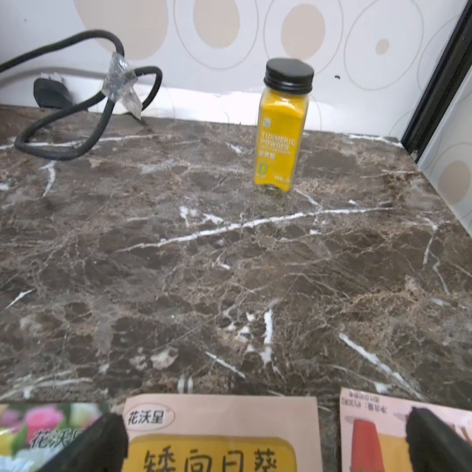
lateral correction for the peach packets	left
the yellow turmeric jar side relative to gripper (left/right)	right
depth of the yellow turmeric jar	0.266m
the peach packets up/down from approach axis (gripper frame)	down: 0.067m
